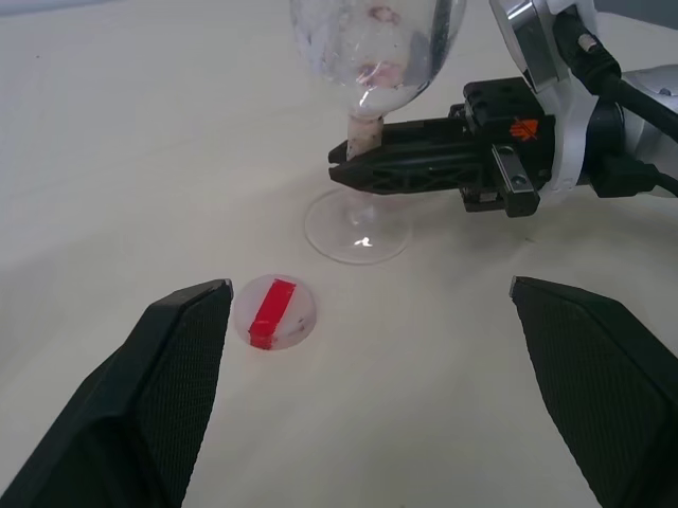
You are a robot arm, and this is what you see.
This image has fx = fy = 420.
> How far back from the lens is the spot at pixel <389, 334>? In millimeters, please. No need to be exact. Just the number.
208
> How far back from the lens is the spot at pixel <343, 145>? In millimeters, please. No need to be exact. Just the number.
223
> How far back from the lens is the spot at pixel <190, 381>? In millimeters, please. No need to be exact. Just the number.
75
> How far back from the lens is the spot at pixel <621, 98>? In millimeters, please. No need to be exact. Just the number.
150
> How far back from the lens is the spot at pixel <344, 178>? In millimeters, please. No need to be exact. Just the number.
214
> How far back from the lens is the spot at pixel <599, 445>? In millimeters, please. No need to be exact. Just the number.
70
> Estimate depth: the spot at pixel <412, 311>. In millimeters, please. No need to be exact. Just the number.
217
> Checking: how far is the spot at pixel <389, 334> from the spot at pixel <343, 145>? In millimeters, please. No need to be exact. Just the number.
101
